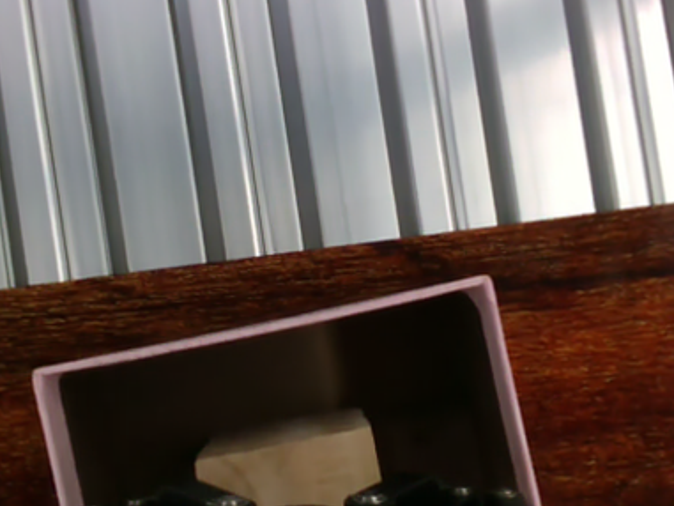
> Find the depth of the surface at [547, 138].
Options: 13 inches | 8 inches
13 inches
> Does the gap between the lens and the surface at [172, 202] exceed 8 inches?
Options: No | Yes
Yes
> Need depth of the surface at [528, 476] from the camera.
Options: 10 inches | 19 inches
10 inches
